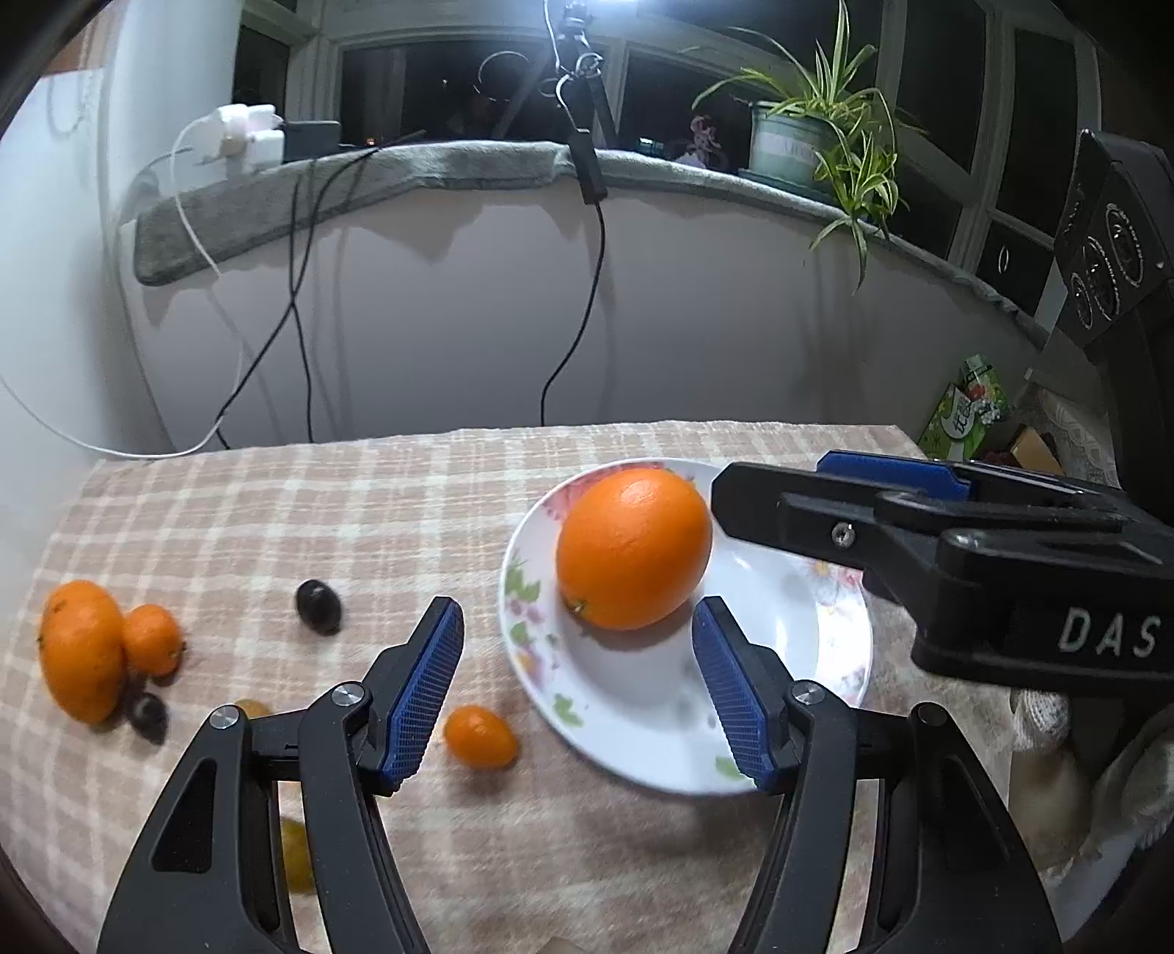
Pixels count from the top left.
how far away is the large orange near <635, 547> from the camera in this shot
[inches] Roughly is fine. 7in
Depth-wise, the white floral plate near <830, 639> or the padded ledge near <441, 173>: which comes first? The white floral plate
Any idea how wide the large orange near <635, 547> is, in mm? 65mm
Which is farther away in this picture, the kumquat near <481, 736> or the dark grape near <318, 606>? The dark grape
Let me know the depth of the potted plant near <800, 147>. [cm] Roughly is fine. 36cm
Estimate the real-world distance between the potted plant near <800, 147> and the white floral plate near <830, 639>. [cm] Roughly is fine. 52cm
